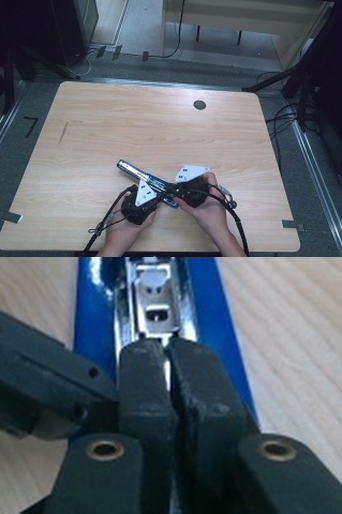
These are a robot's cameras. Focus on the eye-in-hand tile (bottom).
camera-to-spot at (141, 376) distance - 8 cm
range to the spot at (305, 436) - 15 cm
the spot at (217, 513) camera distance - 8 cm
